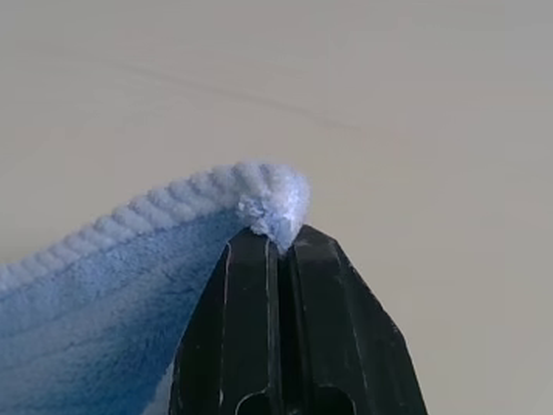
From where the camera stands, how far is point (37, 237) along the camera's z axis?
26.5 cm

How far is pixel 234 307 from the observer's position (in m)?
0.096

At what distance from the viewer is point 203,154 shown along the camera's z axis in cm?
29.9

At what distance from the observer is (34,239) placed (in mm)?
264
